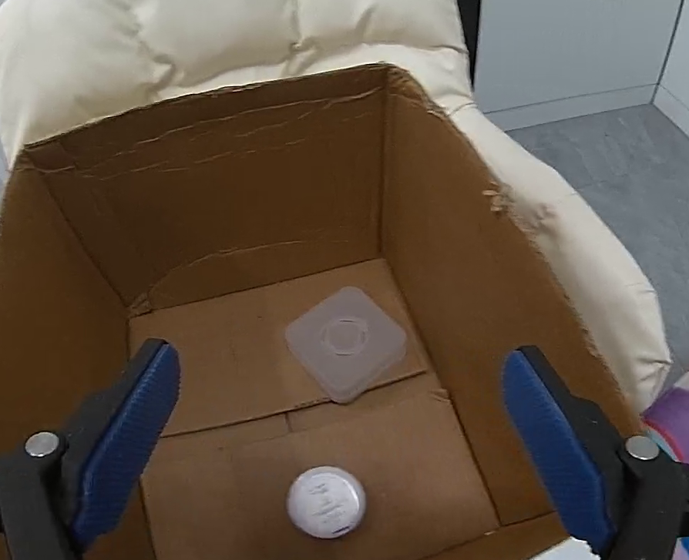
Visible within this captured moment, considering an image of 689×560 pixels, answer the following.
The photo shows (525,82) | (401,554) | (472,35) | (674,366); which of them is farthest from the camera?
(525,82)

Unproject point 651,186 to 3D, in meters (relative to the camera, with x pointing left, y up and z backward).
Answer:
(-0.828, 0.224, -1.066)

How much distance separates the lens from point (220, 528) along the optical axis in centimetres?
32.7

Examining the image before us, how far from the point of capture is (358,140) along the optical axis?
351 millimetres

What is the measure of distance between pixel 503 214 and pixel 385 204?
190 mm

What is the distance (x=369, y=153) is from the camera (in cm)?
36.5

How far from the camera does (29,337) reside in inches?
9.38

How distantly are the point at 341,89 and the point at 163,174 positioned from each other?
0.475ft

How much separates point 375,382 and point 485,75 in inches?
36.87

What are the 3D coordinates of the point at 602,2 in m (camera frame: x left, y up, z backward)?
(-0.679, 0.691, -0.939)

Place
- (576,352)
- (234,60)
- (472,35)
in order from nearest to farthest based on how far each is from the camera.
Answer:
1. (576,352)
2. (234,60)
3. (472,35)

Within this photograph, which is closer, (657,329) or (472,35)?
(657,329)

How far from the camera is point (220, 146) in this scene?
12.83 inches

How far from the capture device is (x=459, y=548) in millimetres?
298

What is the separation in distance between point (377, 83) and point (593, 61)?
112.6 centimetres

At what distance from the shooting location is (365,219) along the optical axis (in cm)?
43.0

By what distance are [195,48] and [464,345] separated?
1.240ft

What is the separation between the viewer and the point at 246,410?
1.261 feet

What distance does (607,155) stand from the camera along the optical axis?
1145 mm

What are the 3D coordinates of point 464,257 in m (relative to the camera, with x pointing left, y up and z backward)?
(-0.073, 0.013, -0.283)

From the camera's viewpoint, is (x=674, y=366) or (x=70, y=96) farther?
(x=674, y=366)

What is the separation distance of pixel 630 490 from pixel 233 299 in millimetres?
413

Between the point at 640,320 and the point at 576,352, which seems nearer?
the point at 576,352
